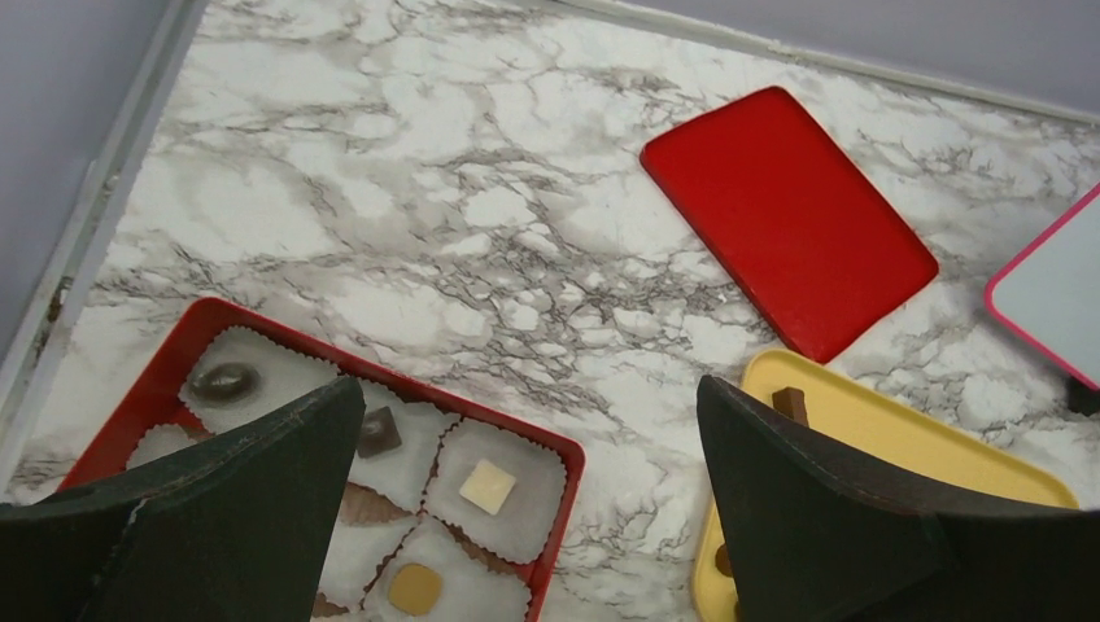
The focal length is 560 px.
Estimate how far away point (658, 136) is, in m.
0.521
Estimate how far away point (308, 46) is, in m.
0.484
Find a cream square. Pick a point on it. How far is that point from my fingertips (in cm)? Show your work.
Where the fingertips would meet: at (527, 389), depth ≈ 14.9 cm
Cream square: at (487, 486), depth ≈ 35.5 cm
Ahead = object depth - fingertip depth = 35.5 - 14.9 = 20.6 cm
Right of the fingertips ≈ -3.6 cm
Down from the fingertips ≈ 8.8 cm
Distance = √(ahead² + right² + down²) = √(20.6² + (-3.6)² + 8.8²) = 22.7 cm
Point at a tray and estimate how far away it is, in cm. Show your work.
Location: (826, 259)
Opposite edges: (707, 112), (875, 320)
Apparent size = √((875 - 707)² + (320 - 112)²) = 267 px
Physical size ≈ 25.1 cm
Distance from the camera = focal length × physical size / apparent size = 560 × 25.1 / 267 = 52.6 cm
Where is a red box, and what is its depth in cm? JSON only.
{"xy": [151, 407], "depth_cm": 32.1}
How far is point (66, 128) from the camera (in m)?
0.416
